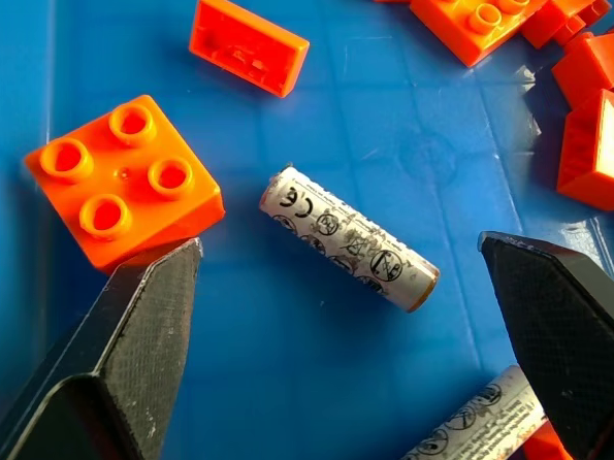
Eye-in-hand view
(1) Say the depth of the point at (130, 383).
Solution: 0.061 metres
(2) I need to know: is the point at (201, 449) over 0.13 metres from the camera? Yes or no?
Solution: no
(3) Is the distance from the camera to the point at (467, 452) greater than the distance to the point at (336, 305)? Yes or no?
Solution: no
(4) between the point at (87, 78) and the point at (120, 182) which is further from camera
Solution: the point at (87, 78)
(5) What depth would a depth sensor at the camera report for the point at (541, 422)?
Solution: 0.098 metres
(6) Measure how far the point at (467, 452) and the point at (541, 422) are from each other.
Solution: 0.021 metres
